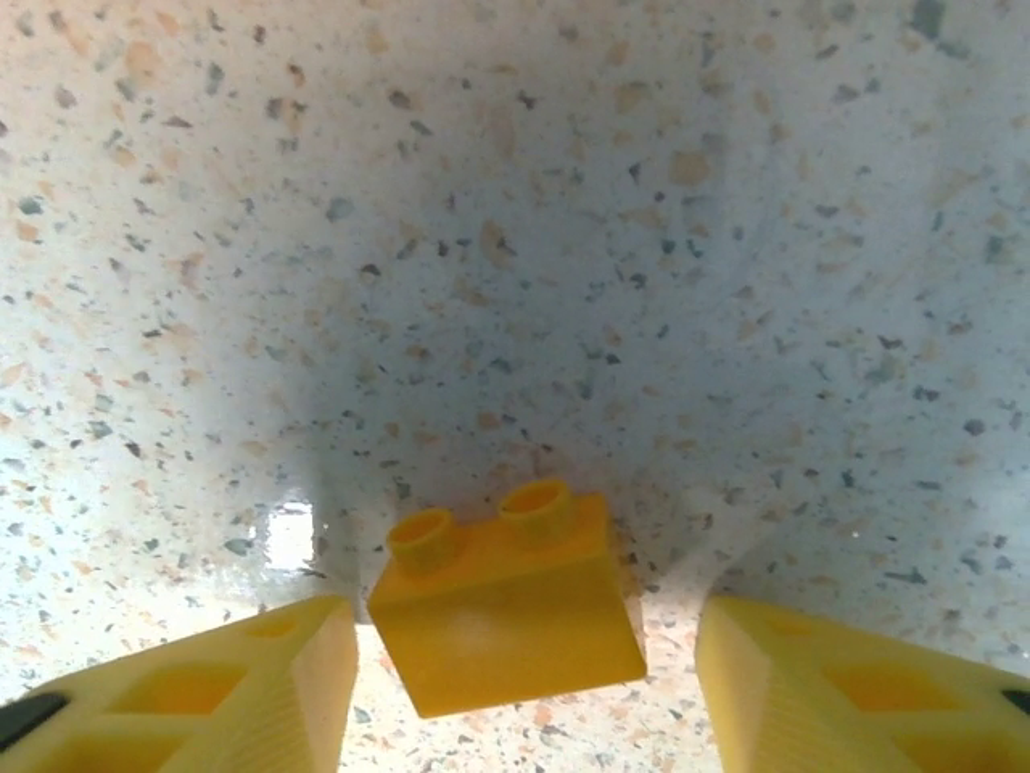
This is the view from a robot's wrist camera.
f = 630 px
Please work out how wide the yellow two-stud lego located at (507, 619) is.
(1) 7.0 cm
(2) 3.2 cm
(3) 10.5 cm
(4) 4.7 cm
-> 2
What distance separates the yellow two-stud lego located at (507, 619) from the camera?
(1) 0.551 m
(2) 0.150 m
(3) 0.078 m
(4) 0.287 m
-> 3
